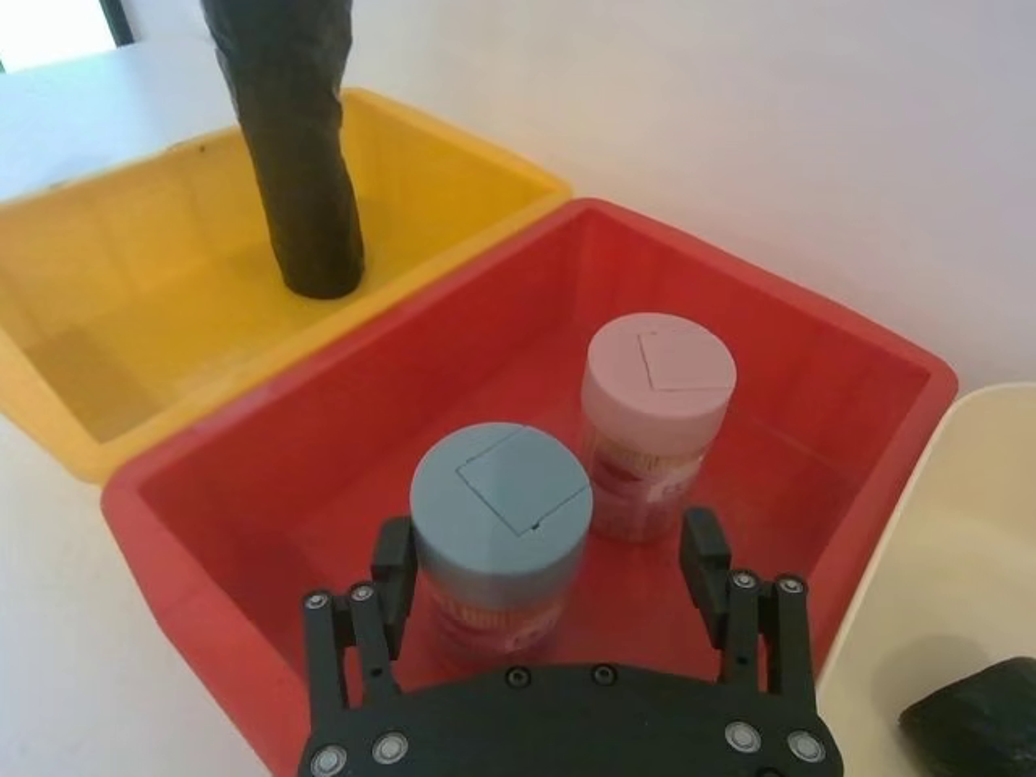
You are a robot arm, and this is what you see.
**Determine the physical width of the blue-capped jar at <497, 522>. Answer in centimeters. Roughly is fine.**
5 centimeters

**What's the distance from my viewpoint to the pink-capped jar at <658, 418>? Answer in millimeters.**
199 millimeters

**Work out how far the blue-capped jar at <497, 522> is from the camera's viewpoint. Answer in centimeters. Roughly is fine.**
17 centimeters

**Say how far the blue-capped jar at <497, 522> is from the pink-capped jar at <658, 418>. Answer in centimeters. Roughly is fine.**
6 centimeters

